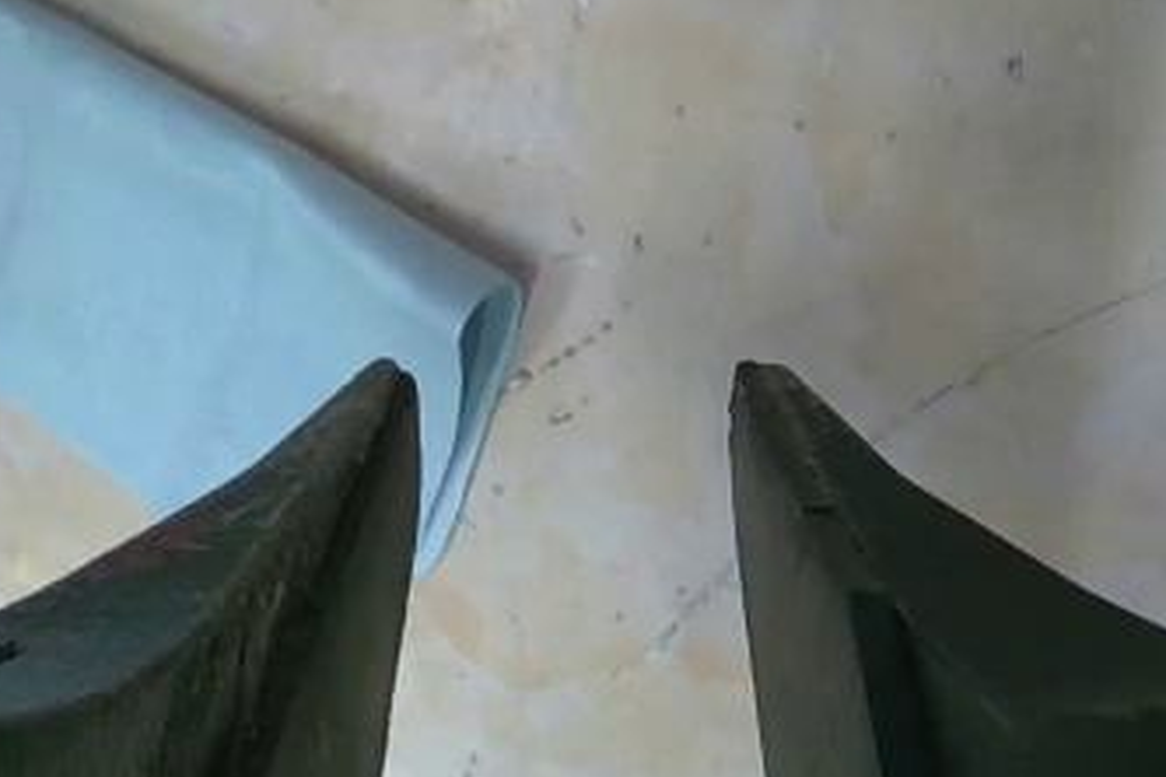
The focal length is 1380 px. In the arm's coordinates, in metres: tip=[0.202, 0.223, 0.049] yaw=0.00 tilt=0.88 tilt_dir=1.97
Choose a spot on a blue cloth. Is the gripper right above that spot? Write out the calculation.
Blue cloth: pixel (120, 257)
Where the gripper would land: (704, 330)
Error right in the image: about -0.099 m
Error up in the image: about 0.004 m
Image right, in the arm's axes = (cos(yaw), sin(yaw)) = (cos(0.00), sin(0.00)) = (1.000, 0.000)
Image up, in the arm's axes = (-sin(yaw), cos(yaw)) = (0.000, 1.000)
Move = error right * image right + error up * image up = -0.099 * (1.000, 0.000) + 0.004 * (0.000, 1.000) = (-0.099, 0.004) m
Goal = tip + move = (0.202, 0.223) + (-0.099, 0.004) = (0.103, 0.227) m
Length of the move = sqrt((-0.099)^2 + 0.004^2) = 0.099 m
Lined up (within 0.02 m)? 0.099 >= 0.02, so no
